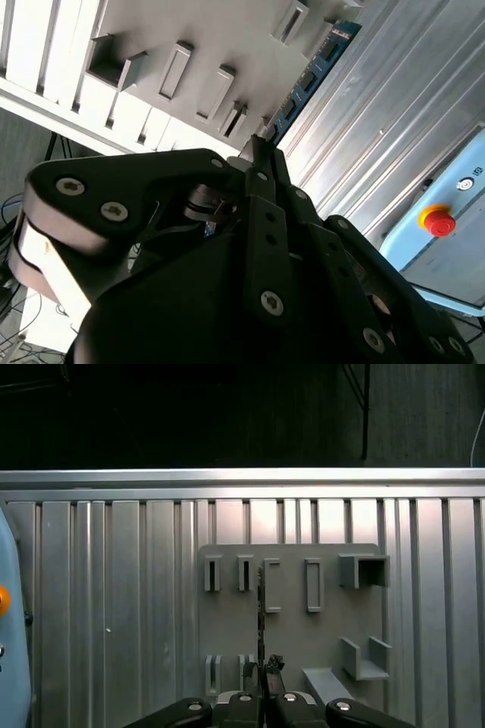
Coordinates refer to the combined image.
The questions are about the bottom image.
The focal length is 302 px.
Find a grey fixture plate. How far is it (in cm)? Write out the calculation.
Location: (325, 630)
Edge pixels: (199, 625), (381, 625)
Size in the image = 381 - 199 = 182 px
Real size ≈ 20.7 cm
Distance = focal length * real size / size in the image = 302 * 20.7 / 182 = 34.3 cm
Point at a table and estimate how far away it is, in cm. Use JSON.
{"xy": [114, 592], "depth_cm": 33.8}
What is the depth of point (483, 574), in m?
0.353
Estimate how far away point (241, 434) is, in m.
1.146
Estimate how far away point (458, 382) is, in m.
1.199
